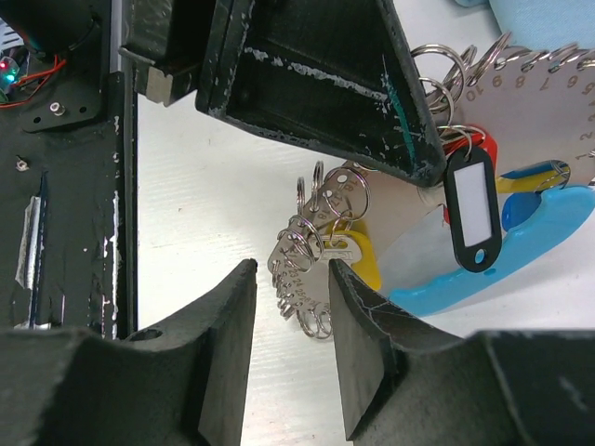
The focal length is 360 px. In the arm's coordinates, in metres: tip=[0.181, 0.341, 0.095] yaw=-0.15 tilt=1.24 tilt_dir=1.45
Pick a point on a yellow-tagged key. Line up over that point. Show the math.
Yellow-tagged key: pixel (357, 255)
Where the gripper would land: (299, 277)
Gap right in the image ~ 0.027 m
Gap up in the image ~ 0.006 m
Image right, in the arm's axes = (cos(yaw), sin(yaw)) = (cos(-0.15), sin(-0.15)) = (0.989, -0.149)
Image up, in the arm's axes = (-sin(yaw), cos(yaw)) = (0.149, 0.989)
Move = gap right * image right + gap up * image up = 0.027 * (0.989, -0.149) + 0.006 * (0.149, 0.989) = (0.028, 0.002) m
Target = tip + move = (0.181, 0.341) + (0.028, 0.002) = (0.209, 0.343) m
Distance to move = sqrt(0.028**2 + 0.002**2) = 0.028 m
Already lined up (within 0.02 m)? 0.028 >= 0.02, so no
